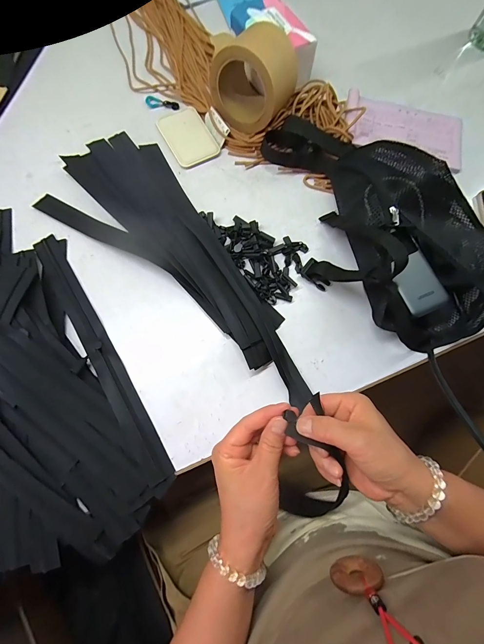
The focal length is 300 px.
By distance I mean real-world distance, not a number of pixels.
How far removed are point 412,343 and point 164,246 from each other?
1.115 ft

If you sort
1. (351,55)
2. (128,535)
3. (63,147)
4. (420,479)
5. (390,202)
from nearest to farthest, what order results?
(420,479) → (128,535) → (390,202) → (63,147) → (351,55)

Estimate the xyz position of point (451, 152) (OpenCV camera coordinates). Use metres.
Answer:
(0.326, -0.265, 0.462)

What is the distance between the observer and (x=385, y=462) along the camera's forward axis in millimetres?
247

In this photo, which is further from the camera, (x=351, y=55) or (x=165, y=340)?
(x=351, y=55)

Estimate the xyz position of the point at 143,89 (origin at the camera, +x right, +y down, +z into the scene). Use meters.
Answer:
(-0.163, -0.385, 0.491)

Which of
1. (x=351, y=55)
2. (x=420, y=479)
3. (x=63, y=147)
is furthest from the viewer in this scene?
(x=351, y=55)

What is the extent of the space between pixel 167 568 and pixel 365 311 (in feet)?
1.456

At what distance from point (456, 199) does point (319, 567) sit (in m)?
0.471

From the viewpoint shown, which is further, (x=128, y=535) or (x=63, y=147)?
(x=63, y=147)

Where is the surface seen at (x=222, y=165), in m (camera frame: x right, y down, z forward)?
(-0.030, -0.242, 0.457)

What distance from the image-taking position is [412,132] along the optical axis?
0.471 m

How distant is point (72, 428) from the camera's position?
326 millimetres

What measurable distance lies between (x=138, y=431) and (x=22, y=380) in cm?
13.6

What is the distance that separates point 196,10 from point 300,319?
603 mm

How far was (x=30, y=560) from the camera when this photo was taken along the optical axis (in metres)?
0.307

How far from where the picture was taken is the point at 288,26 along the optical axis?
0.437 meters

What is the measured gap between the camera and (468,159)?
462 mm

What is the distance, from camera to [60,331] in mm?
371

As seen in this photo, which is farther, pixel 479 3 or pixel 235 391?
pixel 479 3

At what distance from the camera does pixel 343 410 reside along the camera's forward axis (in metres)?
0.290

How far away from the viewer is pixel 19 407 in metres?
0.314

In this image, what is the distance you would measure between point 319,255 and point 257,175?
0.160 m
